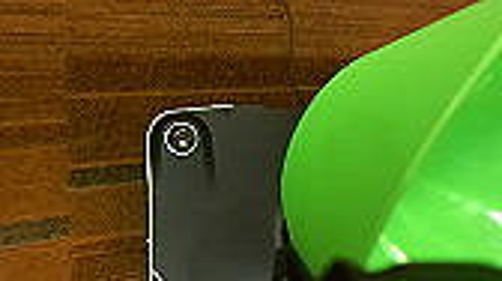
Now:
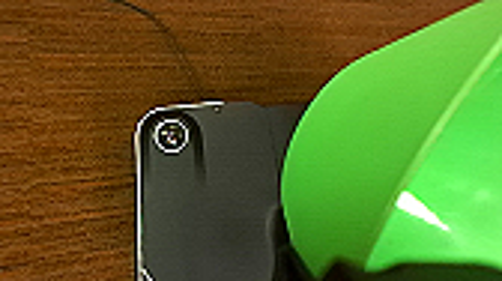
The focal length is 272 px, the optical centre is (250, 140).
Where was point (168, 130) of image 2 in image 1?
[179, 133]
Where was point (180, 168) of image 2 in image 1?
[190, 172]
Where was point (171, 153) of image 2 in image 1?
[182, 156]
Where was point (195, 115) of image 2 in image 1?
[205, 118]
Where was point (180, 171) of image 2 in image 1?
[190, 174]
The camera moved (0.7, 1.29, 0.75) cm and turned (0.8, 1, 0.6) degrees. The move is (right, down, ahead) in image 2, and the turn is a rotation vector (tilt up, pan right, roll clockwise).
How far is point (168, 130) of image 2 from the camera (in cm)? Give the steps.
Same point in image 1: (179, 133)
Lens distortion: small
With the camera's turn undone = (179, 133) rotated by (-0.8, -1, -0.6) degrees = (174, 138)
Disparity in y = 138 − 130 = 8 px, too small to triangulate
Depth ≈ 44.5 cm
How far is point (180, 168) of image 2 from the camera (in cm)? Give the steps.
Same point in image 1: (190, 172)
Lens distortion: small
With the camera's turn undone = (190, 172) rotated by (-0.8, -1, -0.6) degrees = (185, 177)
Disparity in y = 177 − 168 = 9 px, too small to triangulate
Depth ≈ 43.6 cm
